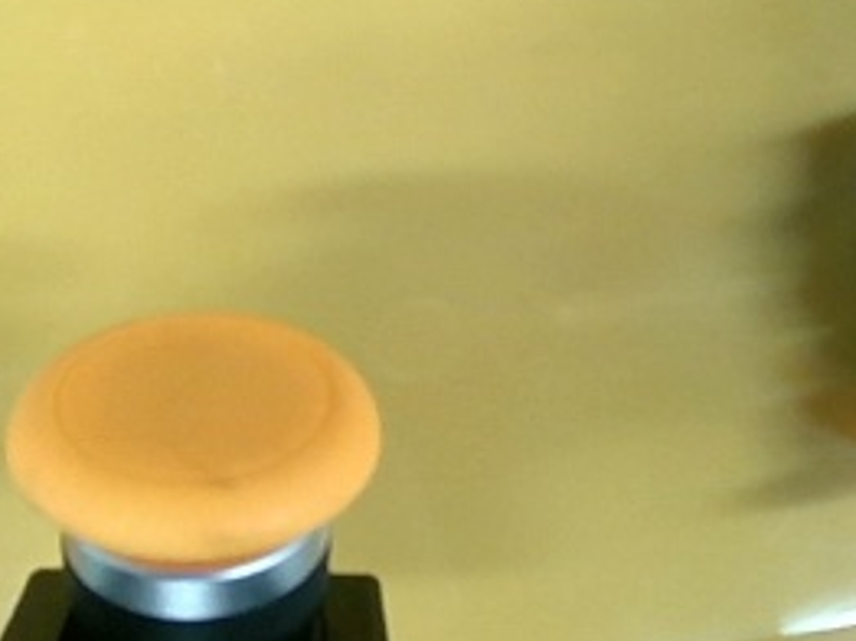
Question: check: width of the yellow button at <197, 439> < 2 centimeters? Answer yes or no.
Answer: no

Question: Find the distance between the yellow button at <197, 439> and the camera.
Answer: 13.1 centimeters

